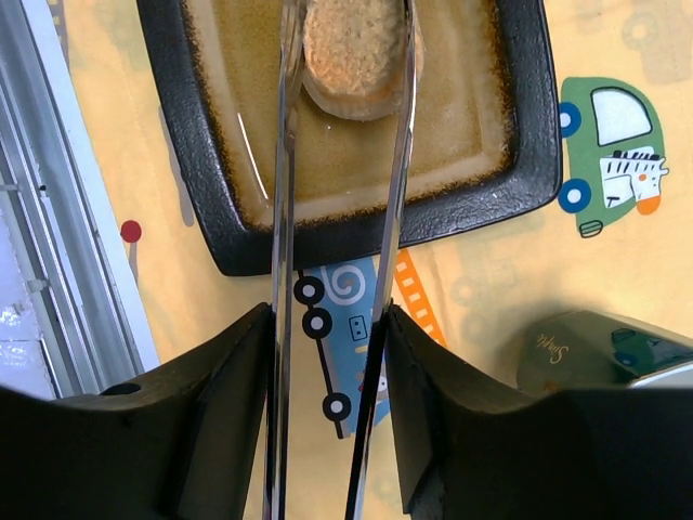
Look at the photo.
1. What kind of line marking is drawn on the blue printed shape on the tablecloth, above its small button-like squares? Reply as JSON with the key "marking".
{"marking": "white spiral"}
2. Estimate depth: the dark square plate at (532, 131). I need it in cm. Answer in a sentence.
The depth is 21.4 cm.
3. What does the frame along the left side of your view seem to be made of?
Metal, probably aluminium
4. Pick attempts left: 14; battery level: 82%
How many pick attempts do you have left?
14 attempts
5. Can you estimate how far the dark mug at (585, 347) is from the dark square plate at (532, 131)? I need it in cm. Answer in a sentence.
I get 10.9 cm.
6. Is the dark mug at (585, 347) nearer to the point the photo was taken from than the point at (312, 250)? (yes/no)
yes
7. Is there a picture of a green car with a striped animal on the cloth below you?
Yes, there is.
